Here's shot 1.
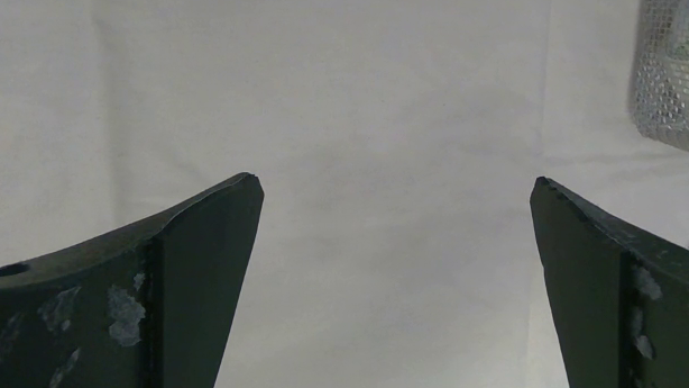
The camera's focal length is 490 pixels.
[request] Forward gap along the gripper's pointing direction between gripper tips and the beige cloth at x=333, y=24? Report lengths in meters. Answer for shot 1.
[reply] 0.150 meters
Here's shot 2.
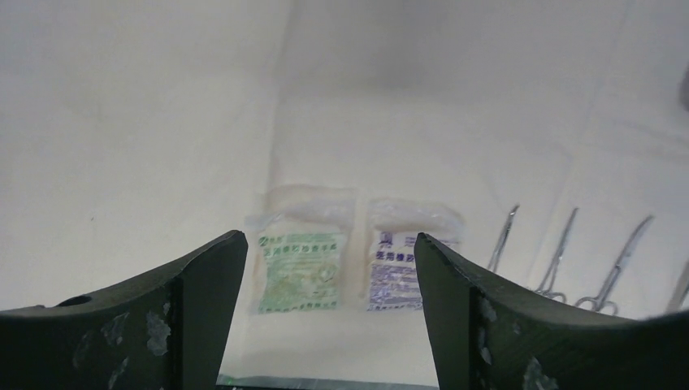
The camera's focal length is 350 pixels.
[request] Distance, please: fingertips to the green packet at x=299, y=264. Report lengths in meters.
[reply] 0.173 meters
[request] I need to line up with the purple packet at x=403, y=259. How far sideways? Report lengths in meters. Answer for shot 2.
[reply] right by 0.060 meters
